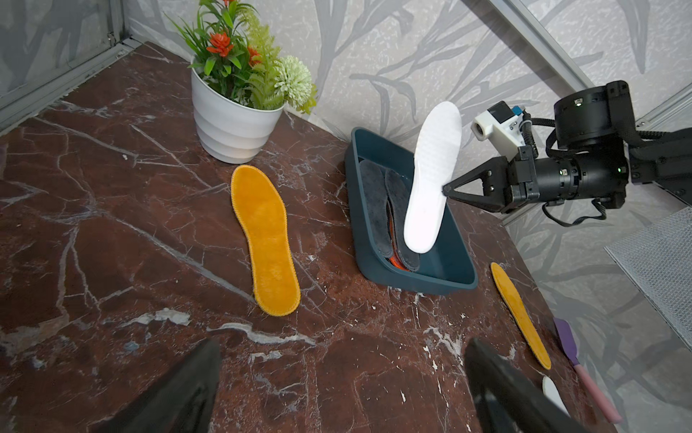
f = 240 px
<question>Which direction in the picture, right or left, would the white insole located at (x=438, y=145) travel if it were pushed directly toward the gripper?
[1] left
[2] right</question>
<answer>[1]</answer>
<question>If this photo were mirrored left-to-right, would the white insole located at (x=438, y=145) appear on the right or left of the yellow insole located at (x=258, y=205)?
[1] left
[2] right</question>
<answer>[1]</answer>
<question>If the plant pot located at (x=234, y=128) were pushed sideways toward the image's middle, would it go left or right?
[1] right
[2] left</question>
<answer>[1]</answer>
